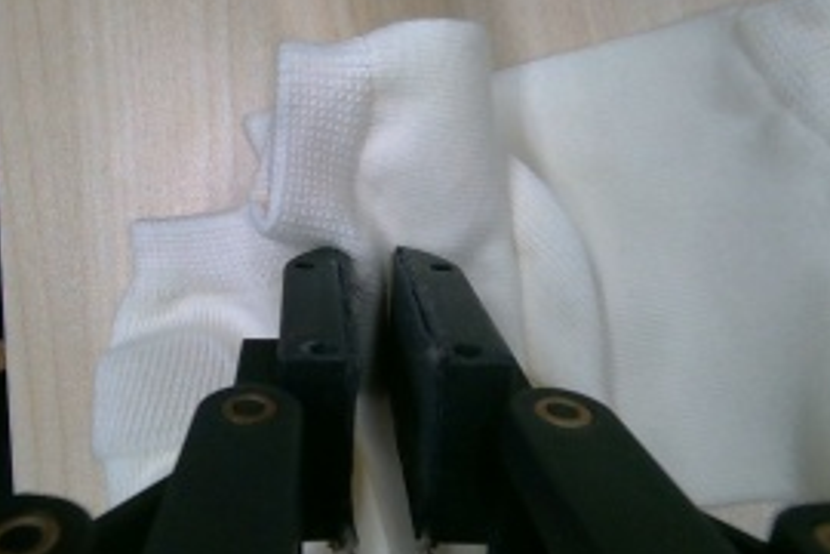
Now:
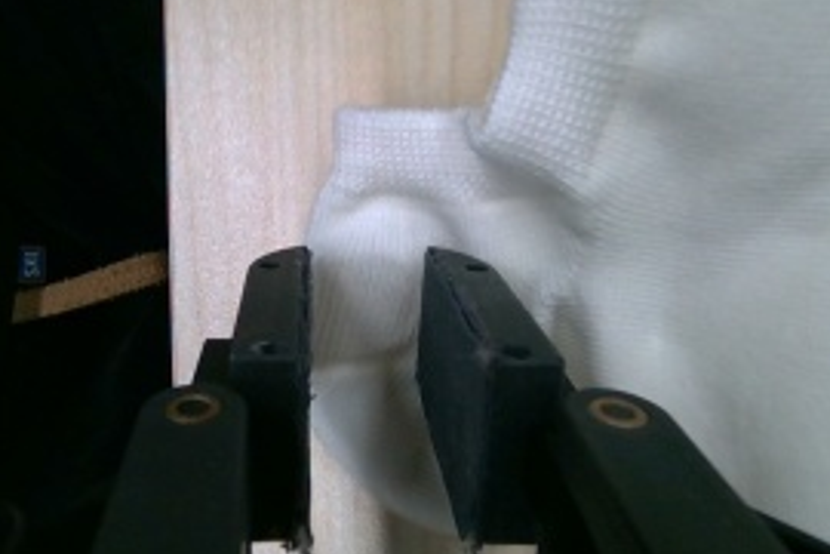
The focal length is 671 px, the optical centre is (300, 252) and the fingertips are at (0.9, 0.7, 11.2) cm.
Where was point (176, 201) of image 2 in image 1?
[9, 305]
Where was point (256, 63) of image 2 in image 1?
[72, 179]
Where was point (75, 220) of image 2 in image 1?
out of view
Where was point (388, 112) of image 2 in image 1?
[179, 220]
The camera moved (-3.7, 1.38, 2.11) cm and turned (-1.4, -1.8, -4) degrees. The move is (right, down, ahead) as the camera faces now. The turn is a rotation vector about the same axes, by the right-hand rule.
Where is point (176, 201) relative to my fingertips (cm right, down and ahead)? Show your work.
Match in image 1: (9, 305)
Lens distortion: small
With the camera's turn undone = (9, 305) rotated by (1.4, 1.8, 4) degrees = (32, 269)
Shift in x = 32 − 176 = -144 px
Pixels from centre = 32 − 300 = -268 px
Depth = (focal length × move right − pixels from centre × move ahead) ÷ shift = (671 × (-3.7) − (-268) × 2.11) ÷ (-144) = (-2482.7 − (-565.48)) ÷ (-144) = -1917.22 ÷ (-144) = 13.3 cm
Right of the camera = (x − centre x) × depth ÷ focal length = (176 − 300) × 13.3 ÷ 671 = -2.5 cm
Down from the camera = (y − centre y) × depth ÷ focal length = (201 − 252) × 13.3 ÷ 671 = -1.0 cm
From the fingertips = (right, down, depth) − fingertips = (-2.5, -1.0, 13.3) − (0.9, 0.7, 11.2) = (-3.4, -1.7, 2.1) cm
Between the fingers? no
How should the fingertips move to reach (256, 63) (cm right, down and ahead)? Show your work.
Match in image 1: (72, 179)
Lens distortion: small
With the camera's turn undone = (72, 179) rotated by (1.4, 1.8, 4) degrees = (101, 148)
Shift in x = 101 − 256 = -155 px
Pixels from centre = 101 − 300 = -199 px
Depth = (focal length × move right − pixels from centre × move ahead) ÷ shift = (671 × (-3.7) − (-199) × 2.11) ÷ (-155) = (-2482.7 − (-419.89)) ÷ (-155) = -2062.81 ÷ (-155) = 13.3 cm
Right of the camera = (x − centre x) × depth ÷ focal length = (256 − 300) × 13.3 ÷ 671 = -0.9 cm
Down from the camera = (y − centre y) × depth ÷ focal length = (63 − 252) × 13.3 ÷ 671 = -3.7 cm
From the fingertips = (right, down, depth) − fingertips = (-0.9, -3.7, 13.3) − (0.9, 0.7, 11.2) = (-1.8, -4.4, 2.1) cm
Between the fingers? no
